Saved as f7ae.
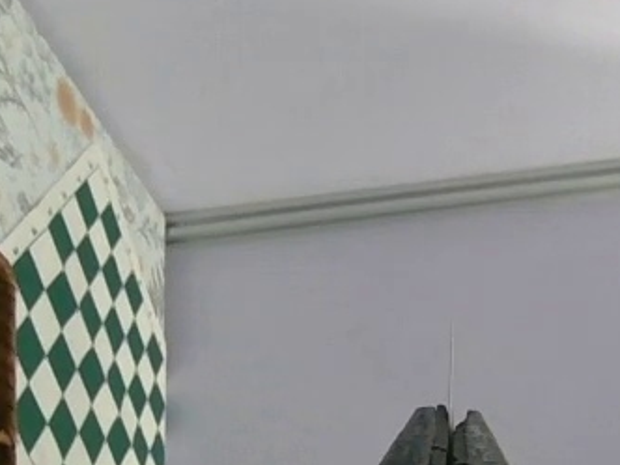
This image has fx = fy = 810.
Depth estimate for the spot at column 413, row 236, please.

Approximately 96.3 centimeters

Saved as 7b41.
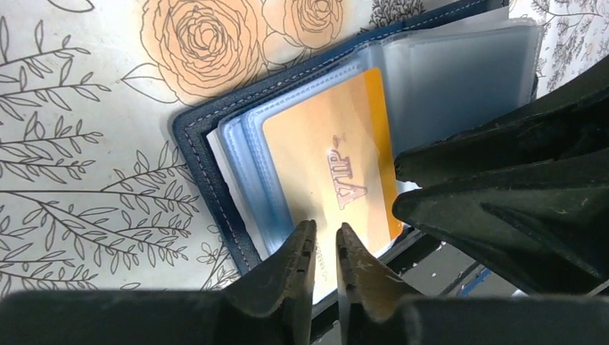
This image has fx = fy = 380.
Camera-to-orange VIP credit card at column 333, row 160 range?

Approximately 14.8 centimeters

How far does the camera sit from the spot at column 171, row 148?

Approximately 12.3 centimeters

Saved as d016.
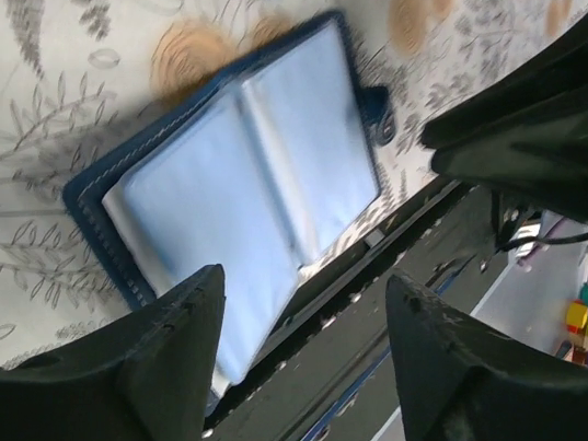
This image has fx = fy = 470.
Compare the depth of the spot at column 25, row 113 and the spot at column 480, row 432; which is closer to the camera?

The spot at column 480, row 432

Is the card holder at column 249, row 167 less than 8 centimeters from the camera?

No

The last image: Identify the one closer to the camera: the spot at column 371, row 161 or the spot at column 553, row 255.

The spot at column 371, row 161

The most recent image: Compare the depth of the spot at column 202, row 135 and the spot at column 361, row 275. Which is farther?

The spot at column 361, row 275

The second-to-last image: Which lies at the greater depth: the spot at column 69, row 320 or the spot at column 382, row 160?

The spot at column 382, row 160

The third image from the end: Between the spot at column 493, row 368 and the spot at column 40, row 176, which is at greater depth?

The spot at column 493, row 368

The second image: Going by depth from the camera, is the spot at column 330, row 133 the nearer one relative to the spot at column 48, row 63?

No

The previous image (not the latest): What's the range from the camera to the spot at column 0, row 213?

Approximately 10.2 centimeters

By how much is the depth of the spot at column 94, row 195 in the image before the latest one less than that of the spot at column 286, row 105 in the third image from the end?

72.8 centimeters

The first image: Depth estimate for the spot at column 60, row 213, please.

Approximately 71.3 centimeters

